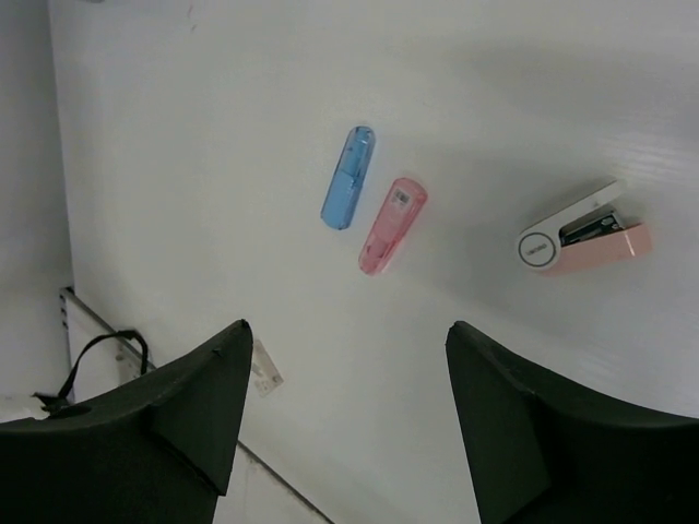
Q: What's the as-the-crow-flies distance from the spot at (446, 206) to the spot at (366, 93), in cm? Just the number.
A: 10.7
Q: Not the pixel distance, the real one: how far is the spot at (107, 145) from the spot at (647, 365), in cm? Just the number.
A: 66.0
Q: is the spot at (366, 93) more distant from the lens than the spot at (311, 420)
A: No.
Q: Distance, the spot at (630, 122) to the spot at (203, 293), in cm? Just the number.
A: 45.9
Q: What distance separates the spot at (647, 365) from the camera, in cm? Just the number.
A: 25.1
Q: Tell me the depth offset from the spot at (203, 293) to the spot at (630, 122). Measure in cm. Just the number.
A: -29.2
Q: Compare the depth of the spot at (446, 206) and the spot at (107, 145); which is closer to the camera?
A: spot at (446, 206)
